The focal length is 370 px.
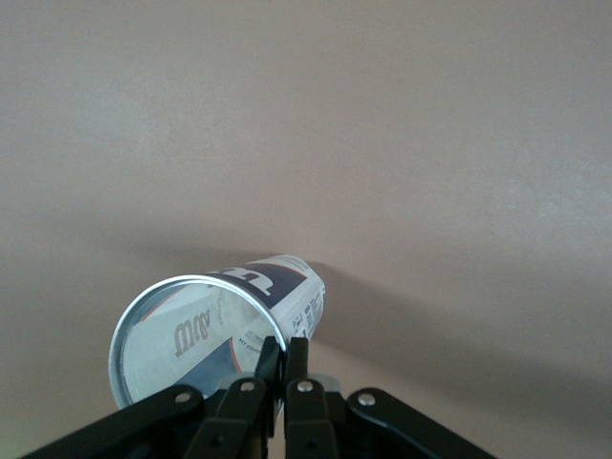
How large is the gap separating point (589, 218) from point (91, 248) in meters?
0.490

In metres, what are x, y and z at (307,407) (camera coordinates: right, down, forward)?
(0.000, 0.051, 0.108)

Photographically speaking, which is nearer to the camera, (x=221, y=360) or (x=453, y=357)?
(x=221, y=360)

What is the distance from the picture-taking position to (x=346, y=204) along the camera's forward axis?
0.357m

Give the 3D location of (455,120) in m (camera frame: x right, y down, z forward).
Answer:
(0.135, -0.105, 0.340)

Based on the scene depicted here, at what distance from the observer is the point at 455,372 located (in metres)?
0.352

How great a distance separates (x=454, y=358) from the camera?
1.153 feet

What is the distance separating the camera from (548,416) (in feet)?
1.125

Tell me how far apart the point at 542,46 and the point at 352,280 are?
271mm

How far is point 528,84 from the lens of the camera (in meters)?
0.330

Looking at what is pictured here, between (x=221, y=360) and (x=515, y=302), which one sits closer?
(x=221, y=360)

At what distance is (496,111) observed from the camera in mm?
334

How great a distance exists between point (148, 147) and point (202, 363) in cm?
25.7

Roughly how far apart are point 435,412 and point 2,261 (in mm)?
489

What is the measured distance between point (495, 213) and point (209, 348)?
0.274 meters

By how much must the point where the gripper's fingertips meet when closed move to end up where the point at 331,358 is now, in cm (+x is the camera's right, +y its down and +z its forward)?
(3.2, 6.1, 20.3)

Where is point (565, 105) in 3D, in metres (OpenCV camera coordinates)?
(0.228, -0.114, 0.327)

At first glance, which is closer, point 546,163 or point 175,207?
point 546,163

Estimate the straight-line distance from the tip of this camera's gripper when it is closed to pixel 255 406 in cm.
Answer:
5.5

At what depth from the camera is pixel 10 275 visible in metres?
0.410

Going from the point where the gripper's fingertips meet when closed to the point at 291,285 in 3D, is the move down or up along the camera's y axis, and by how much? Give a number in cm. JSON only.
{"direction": "up", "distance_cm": 3.3}

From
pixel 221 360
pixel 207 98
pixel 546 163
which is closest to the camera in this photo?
pixel 221 360

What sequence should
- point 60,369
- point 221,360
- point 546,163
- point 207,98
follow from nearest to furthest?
point 221,360, point 546,163, point 207,98, point 60,369

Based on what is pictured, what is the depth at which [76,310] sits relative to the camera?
0.401 meters

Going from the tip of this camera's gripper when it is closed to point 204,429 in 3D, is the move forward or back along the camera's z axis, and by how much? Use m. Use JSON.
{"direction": "back", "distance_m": 0.071}

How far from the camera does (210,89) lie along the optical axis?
0.368 meters

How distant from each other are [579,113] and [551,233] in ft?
0.358
